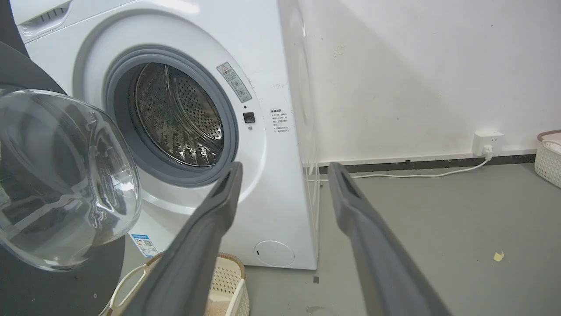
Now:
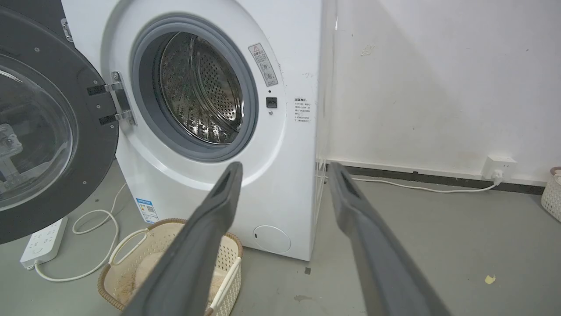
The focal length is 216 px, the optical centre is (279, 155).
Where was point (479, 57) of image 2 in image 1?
[448, 40]
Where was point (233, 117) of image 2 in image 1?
[219, 136]
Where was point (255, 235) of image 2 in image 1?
[257, 252]
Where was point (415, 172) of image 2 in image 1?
[408, 160]
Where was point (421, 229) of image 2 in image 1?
[422, 217]
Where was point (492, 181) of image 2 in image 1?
[484, 157]
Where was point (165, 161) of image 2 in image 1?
[155, 191]
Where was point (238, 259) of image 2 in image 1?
[242, 280]
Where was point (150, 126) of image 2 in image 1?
[133, 159]
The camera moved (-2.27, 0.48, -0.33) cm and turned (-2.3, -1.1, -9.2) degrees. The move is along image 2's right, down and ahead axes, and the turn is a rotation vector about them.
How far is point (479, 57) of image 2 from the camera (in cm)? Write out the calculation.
In image 1: (448, 40)
Lens distortion: too large to triangulate
Estimated depth ≈ 70.5 cm
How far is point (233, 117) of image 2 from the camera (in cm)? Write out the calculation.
In image 1: (219, 136)
Lens distortion: small
Corrected for the turn = (219, 136) rotated by (2.3, 1.1, 9.2) degrees = (228, 118)
Disparity in x = 228 - 233 = -5 px, too small to triangulate
Estimated depth ≈ 89.0 cm
